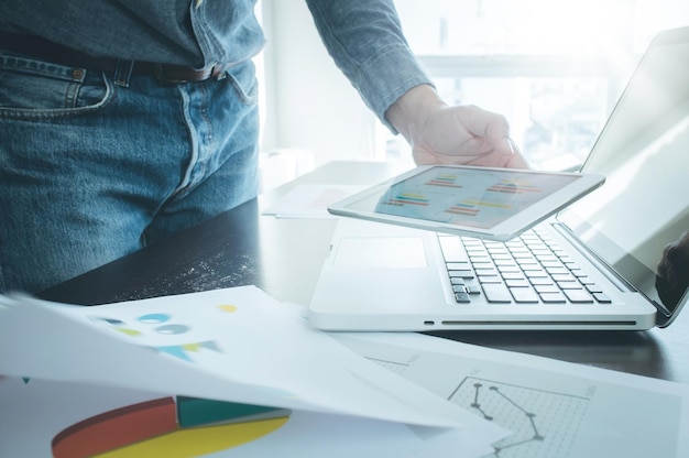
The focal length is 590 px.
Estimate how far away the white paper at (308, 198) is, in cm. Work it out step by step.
Endpoints: (263, 213), (365, 187)
True size ≈ 16.6 cm
Size in the image = √((365 - 263)² + (213 - 187)²) = 105 px
Distance = focal length · true size / size in the image = 590 · 16.6 / 105 = 93.3 cm
